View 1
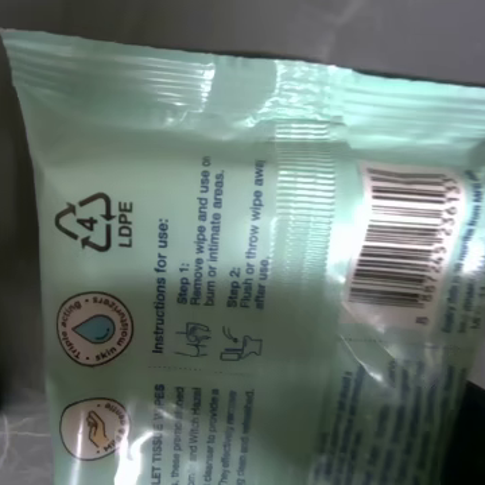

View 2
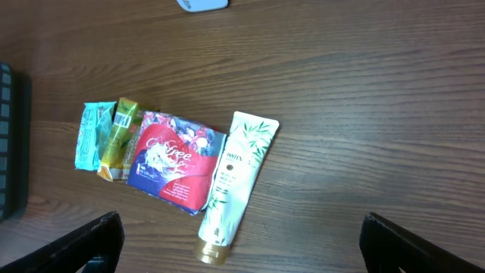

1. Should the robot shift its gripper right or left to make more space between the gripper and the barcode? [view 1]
left
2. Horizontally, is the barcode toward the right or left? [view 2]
left
